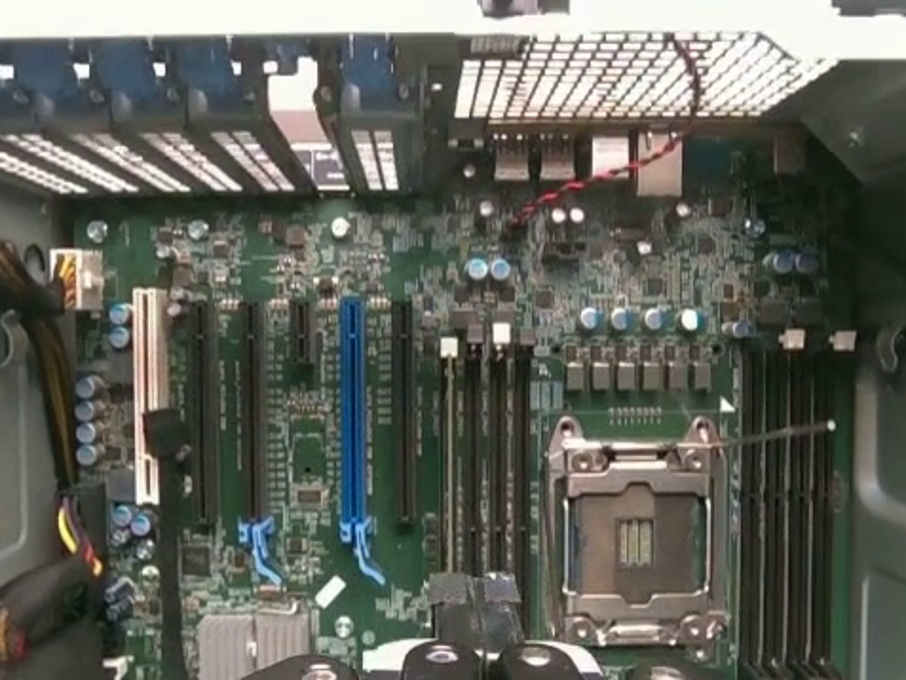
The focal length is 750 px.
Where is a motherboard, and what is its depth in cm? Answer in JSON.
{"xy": [396, 392], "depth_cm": 30.1}
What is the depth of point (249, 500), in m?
0.301
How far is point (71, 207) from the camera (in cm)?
30.6
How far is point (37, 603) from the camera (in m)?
0.245
